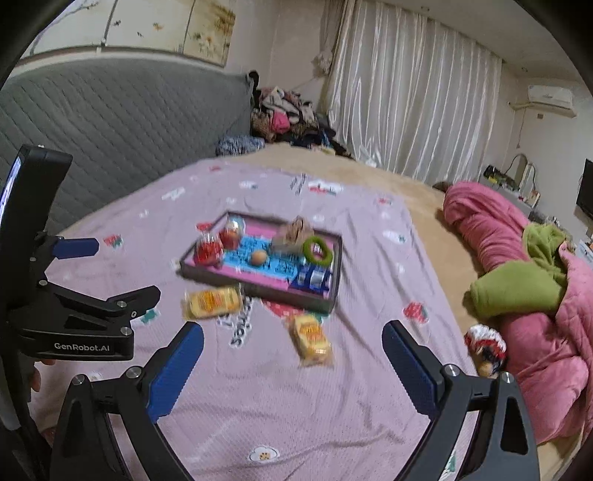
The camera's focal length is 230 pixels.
**Checking: how far is the point at [227, 214] from my camera right now?**
Approximately 58.2 cm.

**Work out how far the point at [221, 69] is from the camera's viewpoint.**
The depth is 129.1 cm.

**Work out how far the point at [453, 281] is from the camera's viewpoint.**
I'd estimate 52.3 cm.

**Tell me the distance from the viewpoint to the point at [283, 159].**
Its depth is about 126.5 cm.

**Please report the distance between the lens and the point at [472, 307].**
Around 44.8 cm.

**Pick the nearer of the point at [379, 275] and the point at [465, 212].**
Should be the point at [379, 275].

